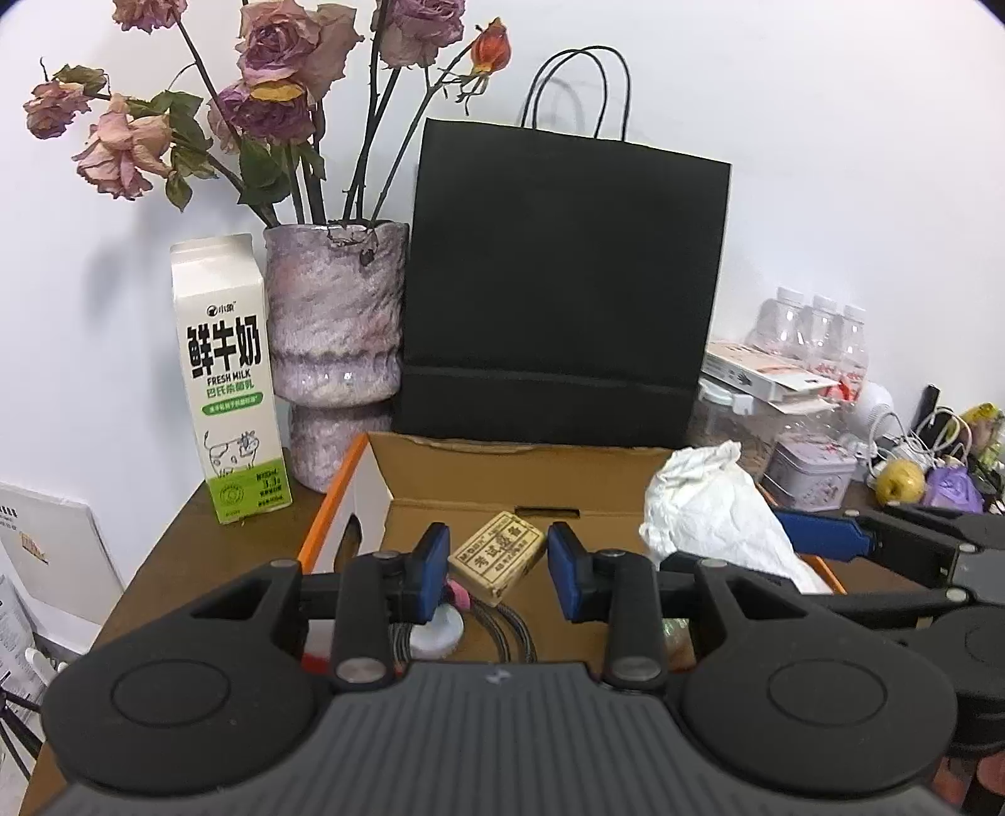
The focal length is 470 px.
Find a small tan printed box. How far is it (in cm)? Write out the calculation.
Location: (496, 553)
Endpoints: (475, 531), (523, 577)
Apparent size = √((523 - 475)² + (577 - 531)²) = 66 px
True size ≈ 2.2 cm
Distance = focal length × true size / apparent size = 470 × 2.2 / 66 = 15.7 cm
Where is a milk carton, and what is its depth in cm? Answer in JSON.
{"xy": [229, 377], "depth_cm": 31.4}
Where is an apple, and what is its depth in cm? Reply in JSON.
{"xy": [901, 481], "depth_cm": 40.7}
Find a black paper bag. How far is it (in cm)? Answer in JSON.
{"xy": [559, 283], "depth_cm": 35.5}
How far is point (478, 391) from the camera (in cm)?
38.3
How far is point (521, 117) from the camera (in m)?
0.388
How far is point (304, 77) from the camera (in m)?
0.204
